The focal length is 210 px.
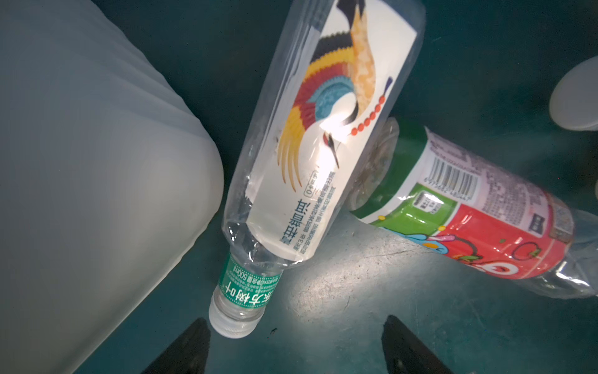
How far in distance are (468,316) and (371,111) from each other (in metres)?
0.220

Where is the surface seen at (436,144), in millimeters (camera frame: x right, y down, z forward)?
(79, -27, 117)

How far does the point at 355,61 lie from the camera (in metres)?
0.085

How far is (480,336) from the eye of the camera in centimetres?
20.2

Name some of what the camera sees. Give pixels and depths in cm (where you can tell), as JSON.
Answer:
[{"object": "clear bird-label bottle", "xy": [310, 146]}, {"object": "red-and-green bottle", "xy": [469, 227], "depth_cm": 11.8}]

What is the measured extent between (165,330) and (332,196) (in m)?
0.199

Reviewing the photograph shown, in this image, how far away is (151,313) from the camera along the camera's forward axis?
0.615 ft

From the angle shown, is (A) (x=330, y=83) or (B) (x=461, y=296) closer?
(A) (x=330, y=83)

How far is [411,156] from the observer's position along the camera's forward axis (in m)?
0.113

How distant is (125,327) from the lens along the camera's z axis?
19.1 cm

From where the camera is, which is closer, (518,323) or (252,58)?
(252,58)

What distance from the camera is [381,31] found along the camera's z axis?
8.3 cm

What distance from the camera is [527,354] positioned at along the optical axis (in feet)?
0.686

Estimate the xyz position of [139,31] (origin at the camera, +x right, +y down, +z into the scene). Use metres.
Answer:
(-0.108, -0.106, 0.143)

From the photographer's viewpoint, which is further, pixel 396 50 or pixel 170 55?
pixel 170 55

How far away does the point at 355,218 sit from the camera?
0.175m

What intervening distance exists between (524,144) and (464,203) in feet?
0.350

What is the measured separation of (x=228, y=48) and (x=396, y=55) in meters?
0.115
